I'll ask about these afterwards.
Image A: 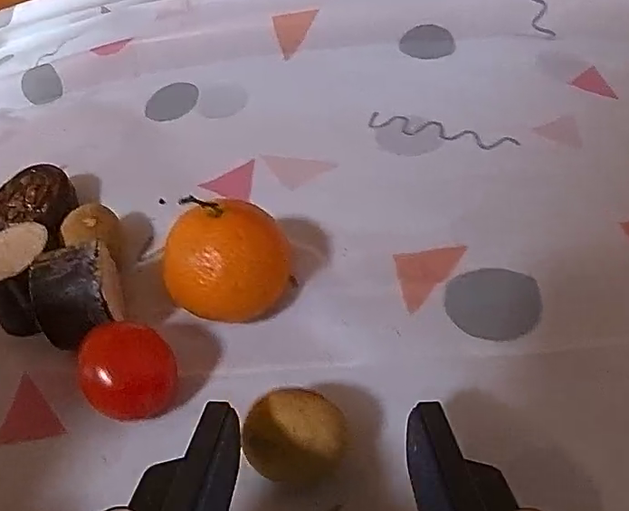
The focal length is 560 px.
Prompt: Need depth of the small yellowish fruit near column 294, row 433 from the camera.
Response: I'd estimate 122 millimetres.

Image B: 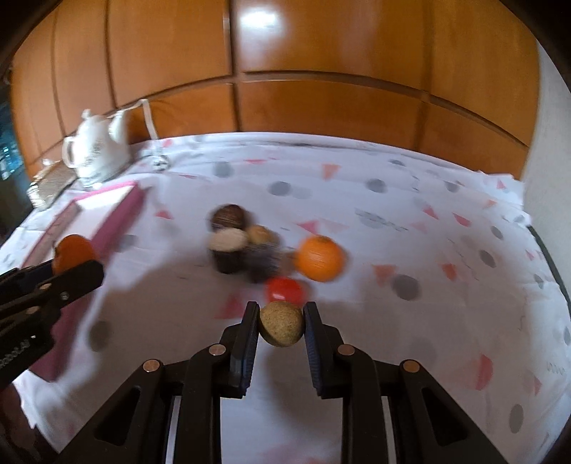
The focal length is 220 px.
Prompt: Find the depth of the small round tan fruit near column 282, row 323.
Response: I'd estimate 103 millimetres.

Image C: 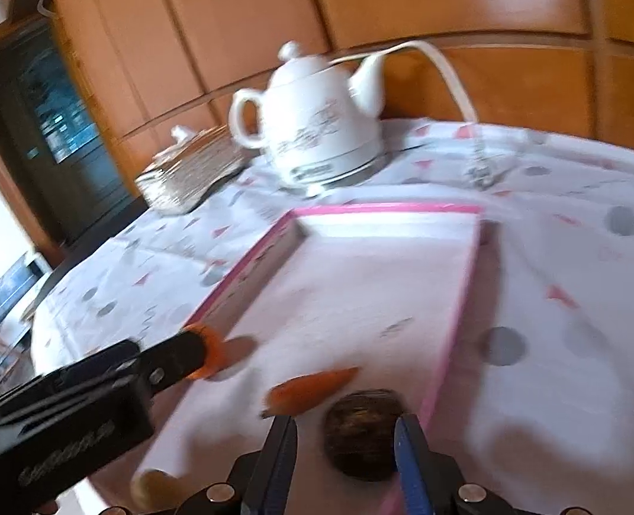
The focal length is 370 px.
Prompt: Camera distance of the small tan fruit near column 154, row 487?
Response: 160 millimetres from the camera.

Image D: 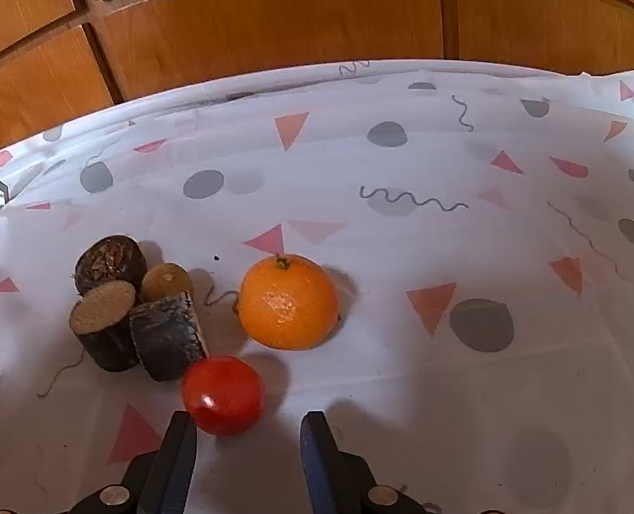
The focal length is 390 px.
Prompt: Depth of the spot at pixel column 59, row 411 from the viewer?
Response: The spot at pixel column 59, row 411 sits about 131 millimetres away.

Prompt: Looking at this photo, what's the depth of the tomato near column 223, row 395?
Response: About 119 millimetres from the camera.

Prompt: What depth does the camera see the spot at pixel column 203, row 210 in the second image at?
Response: Somewhere near 258 millimetres.

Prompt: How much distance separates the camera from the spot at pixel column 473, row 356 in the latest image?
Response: Around 143 millimetres.

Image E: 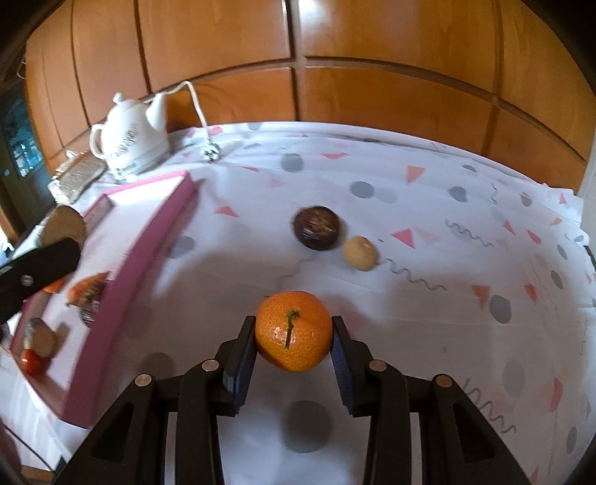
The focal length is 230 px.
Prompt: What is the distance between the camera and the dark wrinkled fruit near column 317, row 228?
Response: I'd estimate 187 millimetres.

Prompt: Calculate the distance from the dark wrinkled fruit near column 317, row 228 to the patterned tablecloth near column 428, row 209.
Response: About 149 millimetres apart.

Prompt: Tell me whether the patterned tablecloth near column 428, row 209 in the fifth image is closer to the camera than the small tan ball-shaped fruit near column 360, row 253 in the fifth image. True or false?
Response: false

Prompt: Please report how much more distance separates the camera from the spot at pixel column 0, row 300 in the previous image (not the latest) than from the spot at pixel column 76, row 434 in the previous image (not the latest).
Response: Roughly 66 millimetres.

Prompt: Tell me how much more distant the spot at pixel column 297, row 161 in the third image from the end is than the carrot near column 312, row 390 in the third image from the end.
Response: 245 millimetres behind.

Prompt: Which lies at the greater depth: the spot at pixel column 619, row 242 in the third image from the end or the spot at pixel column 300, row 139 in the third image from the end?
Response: The spot at pixel column 300, row 139 in the third image from the end, I'd say.

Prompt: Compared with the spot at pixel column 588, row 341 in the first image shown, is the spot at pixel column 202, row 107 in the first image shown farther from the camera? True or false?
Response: true

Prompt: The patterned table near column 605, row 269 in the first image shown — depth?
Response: Depth: 165 millimetres.

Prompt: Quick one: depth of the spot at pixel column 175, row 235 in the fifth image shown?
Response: Looks like 215 millimetres.

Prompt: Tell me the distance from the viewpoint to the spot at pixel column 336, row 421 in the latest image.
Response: About 104 millimetres from the camera.

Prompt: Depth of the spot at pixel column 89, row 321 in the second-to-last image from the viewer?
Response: Somewhere near 142 millimetres.

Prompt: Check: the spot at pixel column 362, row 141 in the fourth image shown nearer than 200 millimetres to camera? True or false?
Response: false

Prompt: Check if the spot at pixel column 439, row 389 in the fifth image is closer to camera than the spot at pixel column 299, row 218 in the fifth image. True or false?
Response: true

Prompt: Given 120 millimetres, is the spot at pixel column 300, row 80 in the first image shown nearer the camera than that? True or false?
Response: false

